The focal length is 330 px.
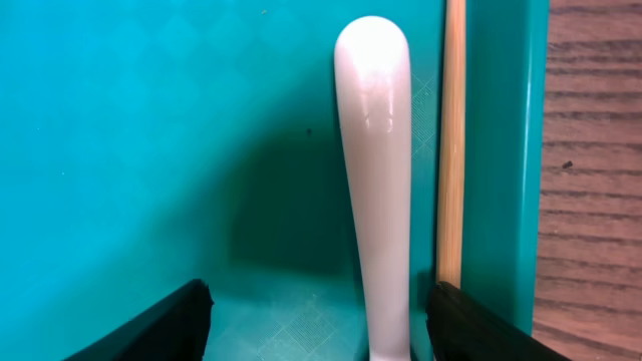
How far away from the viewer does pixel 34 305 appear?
122 millimetres

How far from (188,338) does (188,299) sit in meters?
0.010

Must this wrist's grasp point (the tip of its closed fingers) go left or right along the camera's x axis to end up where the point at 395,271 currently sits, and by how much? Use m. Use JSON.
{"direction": "right", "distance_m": 0.024}

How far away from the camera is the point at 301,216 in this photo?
0.108m

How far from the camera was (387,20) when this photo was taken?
0.093 m

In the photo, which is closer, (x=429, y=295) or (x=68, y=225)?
(x=429, y=295)

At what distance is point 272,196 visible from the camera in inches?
4.28

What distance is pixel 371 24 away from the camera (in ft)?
0.301

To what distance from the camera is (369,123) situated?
3.67 inches

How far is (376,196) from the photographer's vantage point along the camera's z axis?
0.097 metres

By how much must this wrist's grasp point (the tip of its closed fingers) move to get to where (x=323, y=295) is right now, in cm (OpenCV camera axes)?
(0.2, 0.4, 1.4)

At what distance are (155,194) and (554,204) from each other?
0.430 ft

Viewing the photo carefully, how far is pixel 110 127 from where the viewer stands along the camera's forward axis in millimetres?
113

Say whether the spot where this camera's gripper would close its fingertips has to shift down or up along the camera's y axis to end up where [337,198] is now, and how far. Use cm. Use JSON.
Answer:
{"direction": "up", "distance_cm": 2.9}

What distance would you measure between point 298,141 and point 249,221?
0.103 ft

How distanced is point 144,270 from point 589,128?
0.154 metres

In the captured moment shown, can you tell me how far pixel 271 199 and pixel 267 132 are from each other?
22 mm

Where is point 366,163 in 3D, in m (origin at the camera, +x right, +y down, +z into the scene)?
(0.014, -0.004, 0.096)

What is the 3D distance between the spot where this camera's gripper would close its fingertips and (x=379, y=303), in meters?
0.020

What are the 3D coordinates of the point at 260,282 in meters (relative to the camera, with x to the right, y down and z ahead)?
(-0.020, 0.035, 0.111)

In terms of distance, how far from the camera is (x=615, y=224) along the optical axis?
100 millimetres

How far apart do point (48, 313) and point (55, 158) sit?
0.058 metres

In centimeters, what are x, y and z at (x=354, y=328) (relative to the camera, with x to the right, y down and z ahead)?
(1.2, 5.0, 10.9)
